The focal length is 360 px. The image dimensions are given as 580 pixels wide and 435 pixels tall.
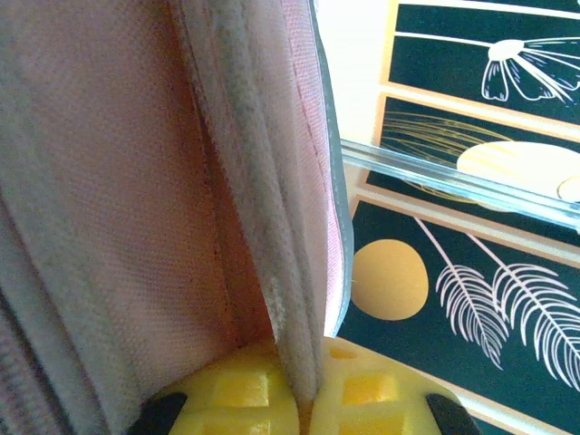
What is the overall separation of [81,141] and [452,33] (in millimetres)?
491

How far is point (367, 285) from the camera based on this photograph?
0.793 metres

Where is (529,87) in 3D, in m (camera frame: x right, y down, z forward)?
(0.320, -0.175, 0.470)

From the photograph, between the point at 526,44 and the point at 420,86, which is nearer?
the point at 526,44

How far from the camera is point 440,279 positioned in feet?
2.526

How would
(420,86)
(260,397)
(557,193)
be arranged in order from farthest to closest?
1. (557,193)
2. (420,86)
3. (260,397)

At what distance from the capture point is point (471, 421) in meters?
0.056

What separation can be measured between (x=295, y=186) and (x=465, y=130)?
649mm

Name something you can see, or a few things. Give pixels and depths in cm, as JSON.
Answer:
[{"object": "bag", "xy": [280, 227], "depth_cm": 7.0}]

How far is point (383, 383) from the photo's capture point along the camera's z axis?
6.8cm

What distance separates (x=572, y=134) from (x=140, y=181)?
655 mm

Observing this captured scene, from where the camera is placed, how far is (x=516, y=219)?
765 mm

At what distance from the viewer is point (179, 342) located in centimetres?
7.7

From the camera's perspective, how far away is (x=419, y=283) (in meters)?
0.776

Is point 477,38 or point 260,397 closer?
point 260,397

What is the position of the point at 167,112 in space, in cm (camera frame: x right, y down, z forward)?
(-2.4, -2.1, 7.1)

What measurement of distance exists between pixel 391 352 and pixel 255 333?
74.8cm

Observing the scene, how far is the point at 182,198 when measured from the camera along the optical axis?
0.077 meters
